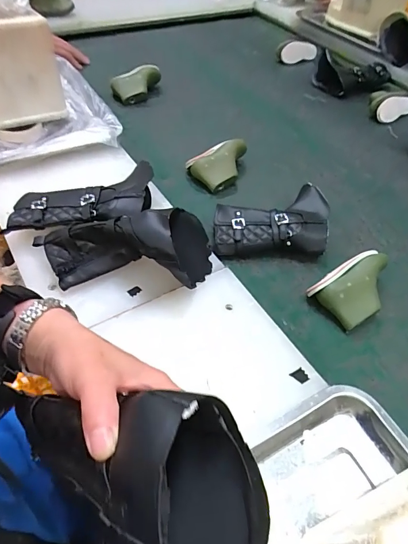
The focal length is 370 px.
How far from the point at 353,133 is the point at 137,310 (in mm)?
725

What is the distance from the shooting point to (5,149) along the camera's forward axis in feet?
2.009

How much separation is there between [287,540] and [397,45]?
1.241 metres

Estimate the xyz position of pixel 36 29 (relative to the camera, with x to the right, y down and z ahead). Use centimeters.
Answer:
(-26.2, -37.9, 57.6)

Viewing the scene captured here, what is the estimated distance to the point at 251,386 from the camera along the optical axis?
41.0 centimetres

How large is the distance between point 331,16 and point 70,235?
129.3 centimetres

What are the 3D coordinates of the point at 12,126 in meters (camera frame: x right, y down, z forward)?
(-0.333, -0.252, 0.639)

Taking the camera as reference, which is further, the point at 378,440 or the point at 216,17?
the point at 216,17

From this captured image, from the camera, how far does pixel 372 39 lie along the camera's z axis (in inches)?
44.56

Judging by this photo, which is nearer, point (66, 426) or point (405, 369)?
point (66, 426)

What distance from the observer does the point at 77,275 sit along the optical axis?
468mm

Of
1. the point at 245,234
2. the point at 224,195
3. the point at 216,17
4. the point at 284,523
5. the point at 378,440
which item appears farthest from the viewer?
the point at 216,17

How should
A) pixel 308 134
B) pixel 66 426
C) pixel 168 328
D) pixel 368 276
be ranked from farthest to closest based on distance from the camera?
pixel 308 134
pixel 368 276
pixel 168 328
pixel 66 426

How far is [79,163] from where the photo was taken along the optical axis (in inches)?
24.90

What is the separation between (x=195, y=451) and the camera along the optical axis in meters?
0.219

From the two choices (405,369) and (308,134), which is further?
(308,134)

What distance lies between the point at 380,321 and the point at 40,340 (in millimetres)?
466

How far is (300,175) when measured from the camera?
2.362 feet

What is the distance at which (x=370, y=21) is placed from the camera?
45.01 inches

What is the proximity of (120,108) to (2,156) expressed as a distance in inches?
13.51

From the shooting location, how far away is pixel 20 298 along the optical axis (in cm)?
28.0

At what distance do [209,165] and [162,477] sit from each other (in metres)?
0.598

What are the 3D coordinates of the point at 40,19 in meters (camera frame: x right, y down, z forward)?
(-0.259, -0.399, 0.582)
